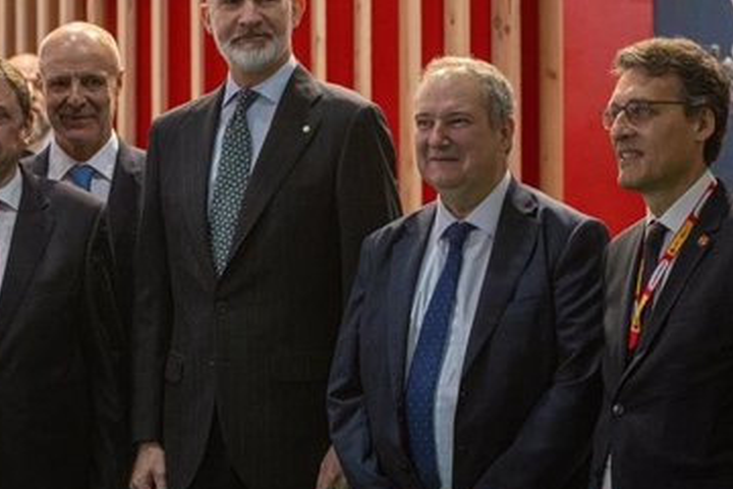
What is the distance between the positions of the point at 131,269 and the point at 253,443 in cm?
71

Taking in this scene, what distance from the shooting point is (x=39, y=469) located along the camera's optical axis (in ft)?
15.7

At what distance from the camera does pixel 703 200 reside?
427cm

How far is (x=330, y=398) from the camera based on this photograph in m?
4.47

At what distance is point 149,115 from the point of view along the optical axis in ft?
23.3

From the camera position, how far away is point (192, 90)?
22.9 ft

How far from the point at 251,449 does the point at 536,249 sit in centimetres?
76

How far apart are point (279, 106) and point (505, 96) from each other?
0.53 meters

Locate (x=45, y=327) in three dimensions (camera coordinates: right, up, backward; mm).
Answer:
(-713, -183, -4786)

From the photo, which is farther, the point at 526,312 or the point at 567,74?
the point at 567,74

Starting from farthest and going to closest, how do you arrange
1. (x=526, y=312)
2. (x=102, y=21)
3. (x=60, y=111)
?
(x=102, y=21) > (x=60, y=111) > (x=526, y=312)

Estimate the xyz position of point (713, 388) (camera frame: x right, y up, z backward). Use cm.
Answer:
(66, -27, -415)

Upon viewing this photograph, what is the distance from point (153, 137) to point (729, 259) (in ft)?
4.52

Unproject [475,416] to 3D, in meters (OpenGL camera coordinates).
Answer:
(0.22, -0.34, -4.28)

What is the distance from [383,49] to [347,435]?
102 inches

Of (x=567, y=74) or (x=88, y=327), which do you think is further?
(x=567, y=74)

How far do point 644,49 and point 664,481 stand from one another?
34.1 inches

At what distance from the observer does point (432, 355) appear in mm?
4354

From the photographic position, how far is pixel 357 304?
4.48 metres

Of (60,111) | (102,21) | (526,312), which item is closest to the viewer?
(526,312)

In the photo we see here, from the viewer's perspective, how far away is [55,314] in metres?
4.80

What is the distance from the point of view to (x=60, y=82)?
17.7 ft

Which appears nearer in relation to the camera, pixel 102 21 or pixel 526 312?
pixel 526 312
